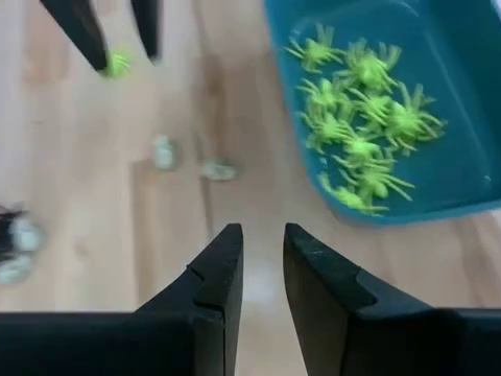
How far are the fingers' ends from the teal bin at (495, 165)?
Approx. 125 mm

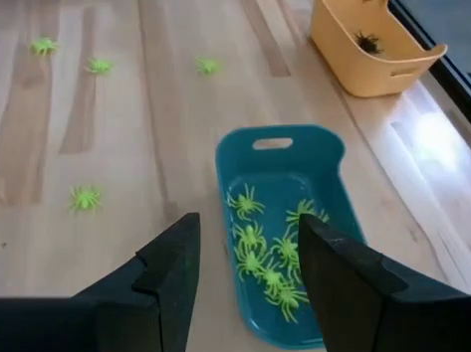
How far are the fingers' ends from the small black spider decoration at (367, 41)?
Approx. 401 mm

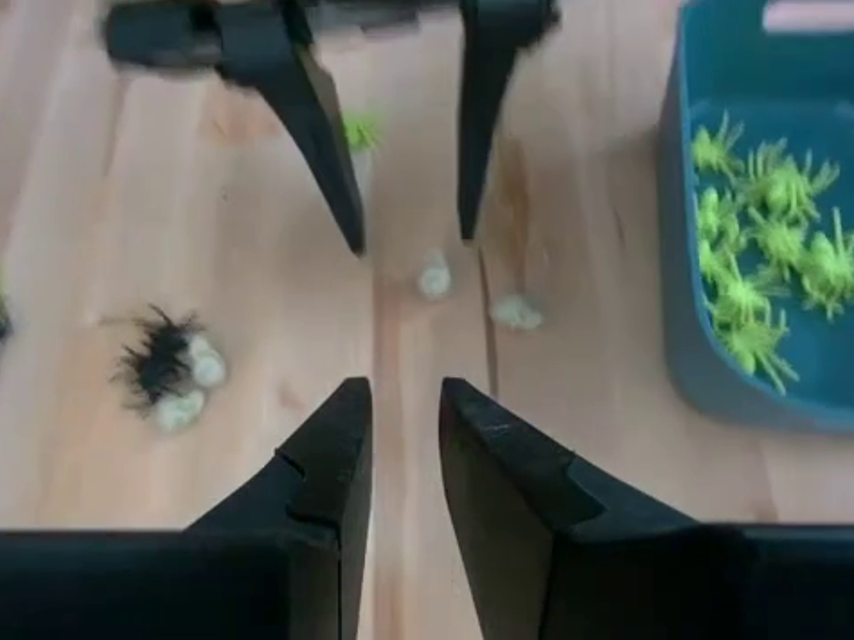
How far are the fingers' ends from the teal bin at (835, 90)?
Approx. 230 mm

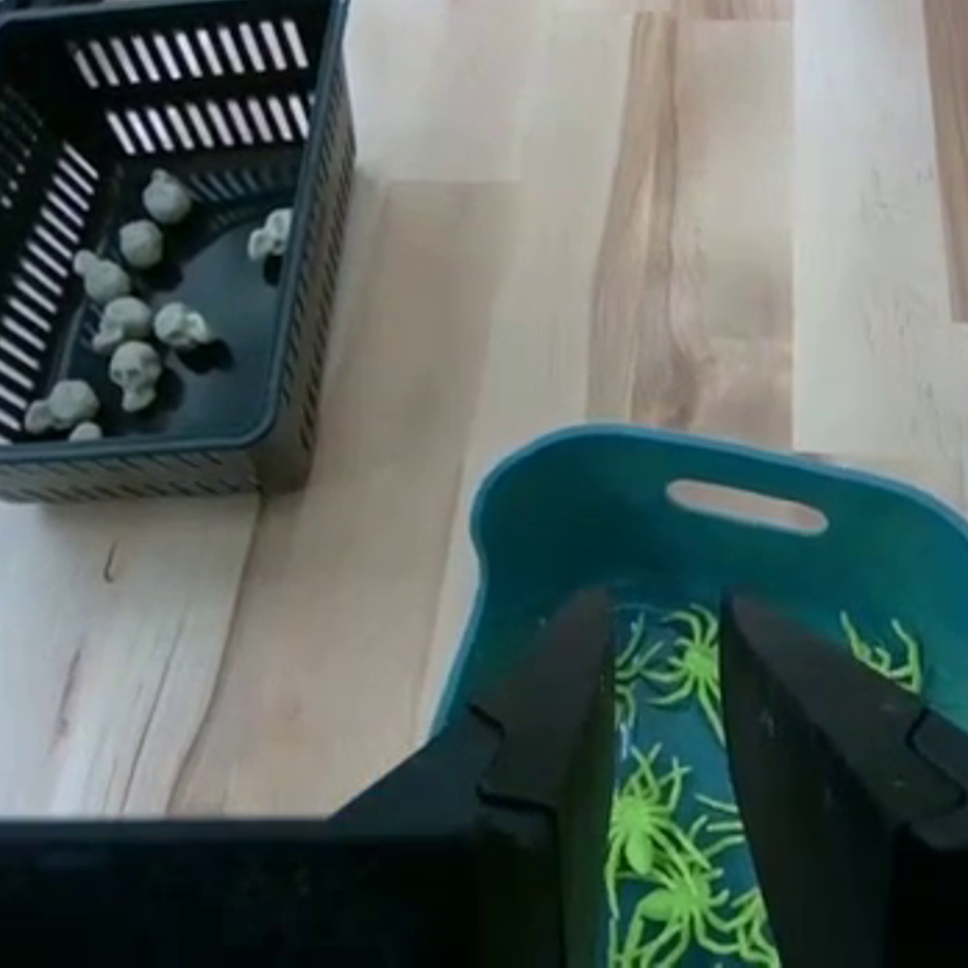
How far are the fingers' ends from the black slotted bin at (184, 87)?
Approx. 265 mm

